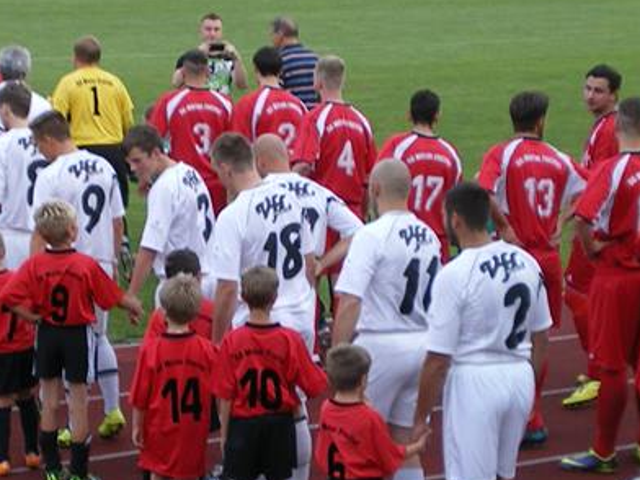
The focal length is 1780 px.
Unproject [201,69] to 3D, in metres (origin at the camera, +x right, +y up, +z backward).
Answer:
(-0.90, 1.30, -13.50)

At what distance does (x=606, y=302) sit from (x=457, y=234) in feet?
8.44

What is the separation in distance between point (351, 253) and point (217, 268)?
0.99 meters

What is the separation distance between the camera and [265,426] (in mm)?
8384

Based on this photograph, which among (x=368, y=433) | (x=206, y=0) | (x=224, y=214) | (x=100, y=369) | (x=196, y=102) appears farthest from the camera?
(x=206, y=0)

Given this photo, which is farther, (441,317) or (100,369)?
(100,369)

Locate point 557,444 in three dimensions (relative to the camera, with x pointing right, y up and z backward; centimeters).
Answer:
(150, -129, -1123)

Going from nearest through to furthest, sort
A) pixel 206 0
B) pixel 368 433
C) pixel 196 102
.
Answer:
pixel 368 433, pixel 196 102, pixel 206 0

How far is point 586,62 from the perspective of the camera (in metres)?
28.2

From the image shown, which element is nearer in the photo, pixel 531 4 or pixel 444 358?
pixel 444 358

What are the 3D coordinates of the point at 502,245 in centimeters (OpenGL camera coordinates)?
(83, -3, -817)

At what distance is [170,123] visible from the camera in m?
13.5

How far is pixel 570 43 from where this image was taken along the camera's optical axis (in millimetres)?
30581

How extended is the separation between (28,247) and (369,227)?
3687 mm

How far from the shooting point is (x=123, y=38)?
29354 mm

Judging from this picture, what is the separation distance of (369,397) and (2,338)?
231 cm

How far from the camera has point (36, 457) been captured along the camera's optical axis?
34.5 feet

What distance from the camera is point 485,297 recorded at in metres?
8.01

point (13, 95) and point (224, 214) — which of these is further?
point (13, 95)

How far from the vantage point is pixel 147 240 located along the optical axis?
1028 centimetres

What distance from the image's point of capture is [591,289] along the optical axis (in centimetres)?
1078

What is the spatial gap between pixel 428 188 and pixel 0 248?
263cm

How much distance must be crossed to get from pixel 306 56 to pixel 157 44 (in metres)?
13.5
